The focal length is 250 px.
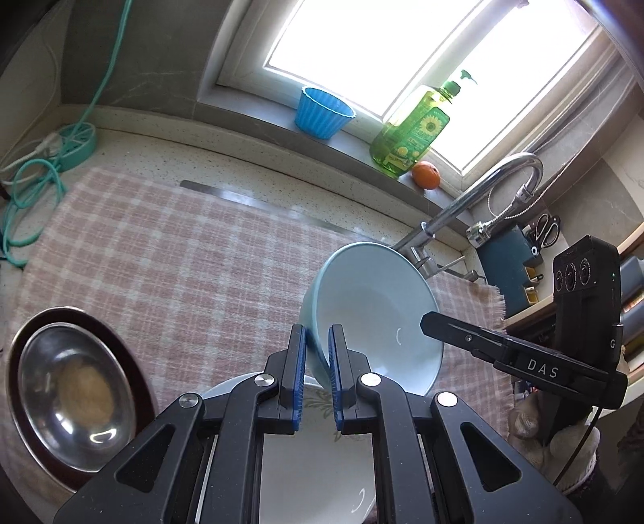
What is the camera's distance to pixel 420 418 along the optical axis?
0.203ft

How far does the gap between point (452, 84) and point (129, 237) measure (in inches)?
22.59

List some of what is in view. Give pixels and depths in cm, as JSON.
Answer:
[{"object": "pale blue bowl", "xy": [374, 319], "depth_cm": 17.5}]

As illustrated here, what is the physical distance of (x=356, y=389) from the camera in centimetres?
7.6

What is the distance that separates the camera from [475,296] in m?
0.530

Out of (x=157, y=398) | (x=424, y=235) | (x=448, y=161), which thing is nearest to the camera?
(x=157, y=398)

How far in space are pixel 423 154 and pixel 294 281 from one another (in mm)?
381

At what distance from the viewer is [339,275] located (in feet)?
0.519

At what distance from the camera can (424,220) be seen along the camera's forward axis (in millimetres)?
569

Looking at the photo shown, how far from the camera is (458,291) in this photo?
499 mm

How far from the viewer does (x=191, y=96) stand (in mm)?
305

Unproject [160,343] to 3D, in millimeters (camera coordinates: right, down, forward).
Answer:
(-150, 73, 194)

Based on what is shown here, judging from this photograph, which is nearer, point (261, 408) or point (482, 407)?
point (261, 408)

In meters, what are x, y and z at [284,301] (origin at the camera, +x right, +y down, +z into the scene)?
(-0.039, 0.039, 0.283)

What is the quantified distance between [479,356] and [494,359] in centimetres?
1.6

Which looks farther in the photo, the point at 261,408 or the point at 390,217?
the point at 390,217

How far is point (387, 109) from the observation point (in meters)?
0.477

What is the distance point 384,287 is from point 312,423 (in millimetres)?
141
